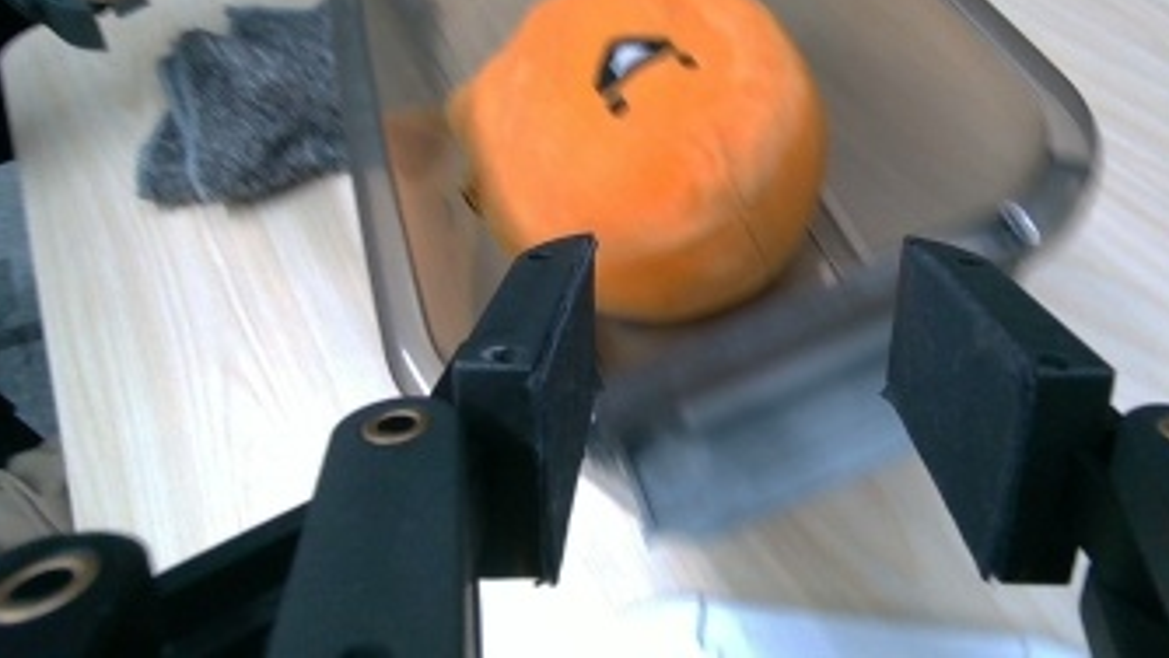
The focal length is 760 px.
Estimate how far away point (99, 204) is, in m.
0.396
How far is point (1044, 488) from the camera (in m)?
0.073
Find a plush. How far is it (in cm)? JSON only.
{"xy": [649, 148], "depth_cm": 21.6}
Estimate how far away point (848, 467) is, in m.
0.152
